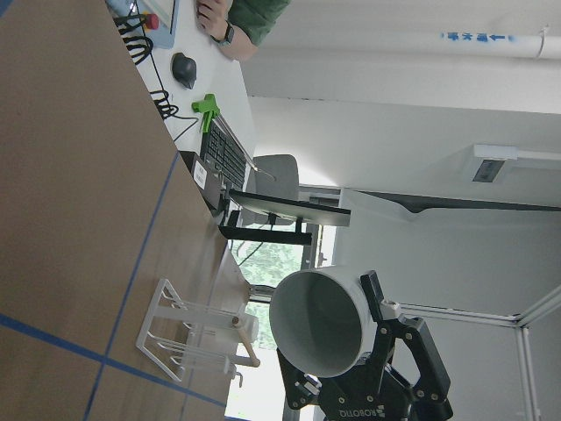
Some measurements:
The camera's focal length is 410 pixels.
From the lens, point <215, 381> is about 1165 millimeters away.
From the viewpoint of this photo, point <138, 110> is 643 millimeters away.
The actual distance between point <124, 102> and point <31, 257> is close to 266 millimeters.
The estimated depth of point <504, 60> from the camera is 2295 millimeters.
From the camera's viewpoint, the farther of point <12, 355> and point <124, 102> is point <124, 102>.
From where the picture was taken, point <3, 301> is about 422 millimeters away.
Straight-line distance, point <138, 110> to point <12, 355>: 381 millimeters.
